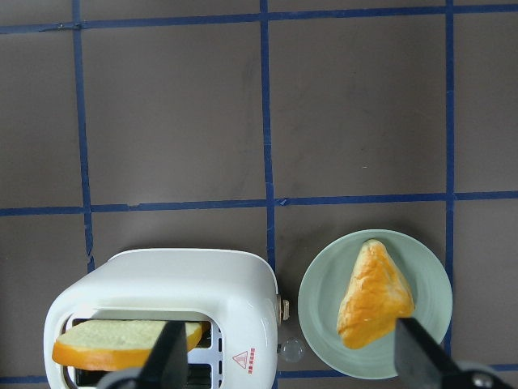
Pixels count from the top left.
Gripper aimed at the toaster, within 2 inches? No
